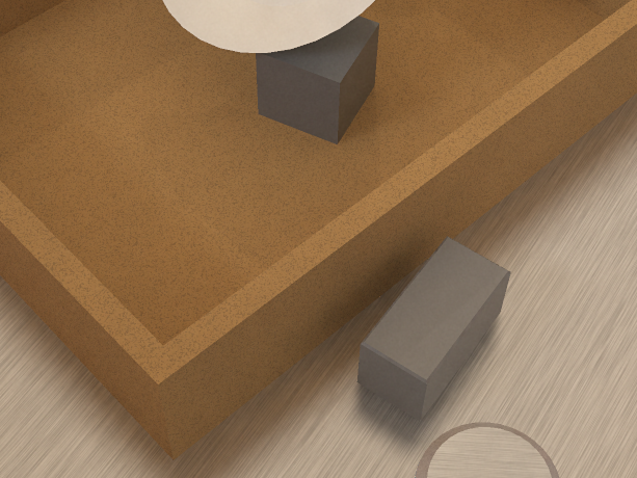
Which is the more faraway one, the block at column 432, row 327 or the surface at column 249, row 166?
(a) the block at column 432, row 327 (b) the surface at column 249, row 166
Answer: b
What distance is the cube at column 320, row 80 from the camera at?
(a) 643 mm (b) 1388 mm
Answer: a
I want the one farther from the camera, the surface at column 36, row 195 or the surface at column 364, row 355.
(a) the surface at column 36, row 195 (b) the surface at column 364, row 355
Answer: a
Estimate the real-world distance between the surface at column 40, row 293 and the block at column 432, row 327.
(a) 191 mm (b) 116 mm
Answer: a
